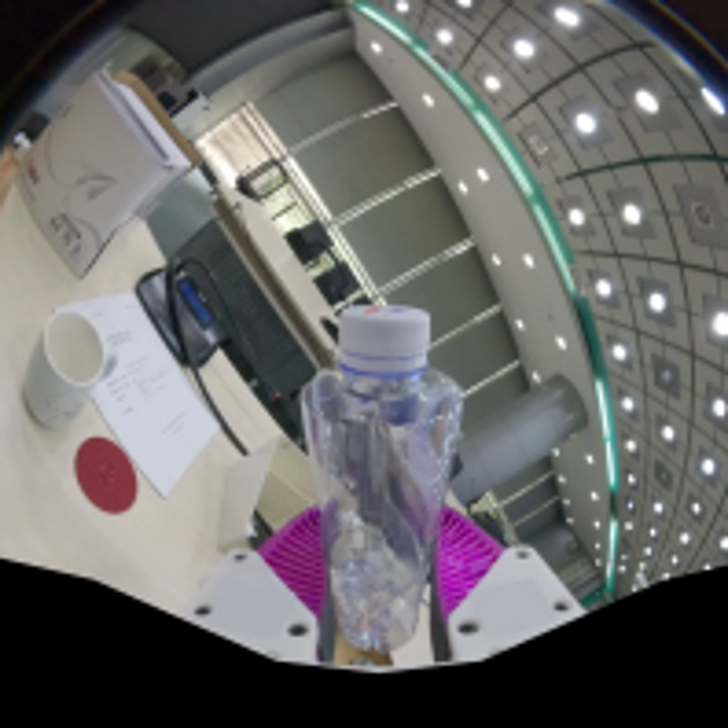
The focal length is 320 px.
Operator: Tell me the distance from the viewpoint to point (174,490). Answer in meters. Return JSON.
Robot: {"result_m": 0.343}
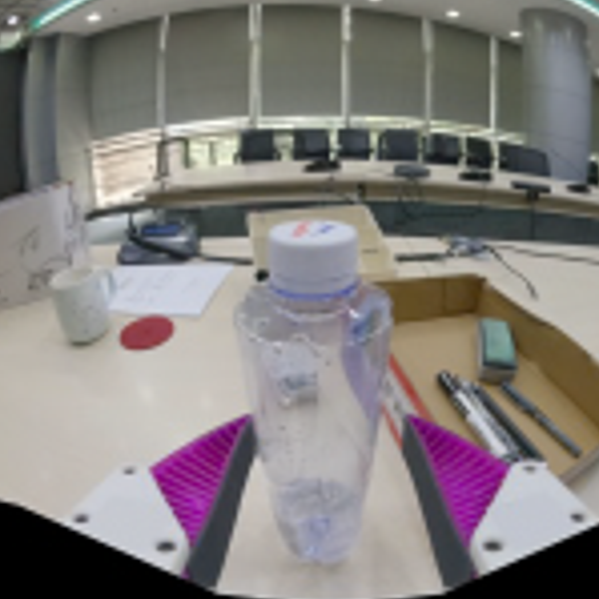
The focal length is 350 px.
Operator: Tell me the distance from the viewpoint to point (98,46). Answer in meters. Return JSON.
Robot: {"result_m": 3.649}
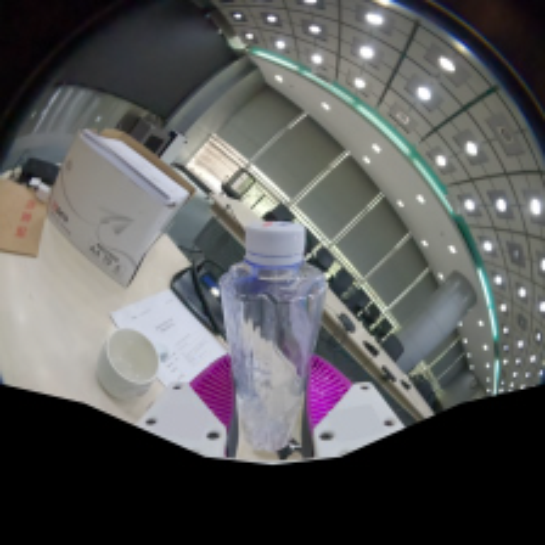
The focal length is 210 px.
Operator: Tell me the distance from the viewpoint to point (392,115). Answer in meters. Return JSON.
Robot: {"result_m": 1.909}
